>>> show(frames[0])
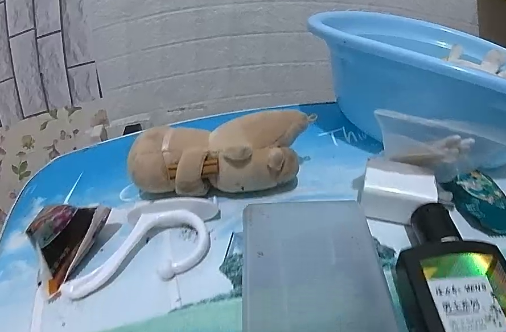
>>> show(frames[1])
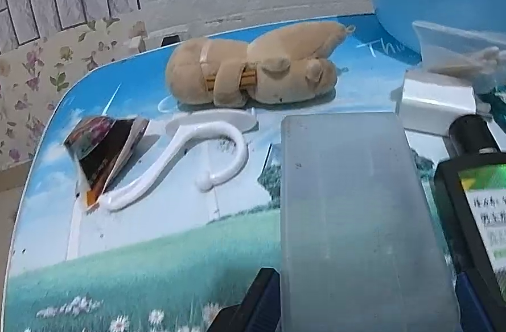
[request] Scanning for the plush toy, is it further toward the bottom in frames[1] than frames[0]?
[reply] no
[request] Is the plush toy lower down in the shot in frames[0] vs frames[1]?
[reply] yes
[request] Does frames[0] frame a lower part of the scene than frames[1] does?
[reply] no
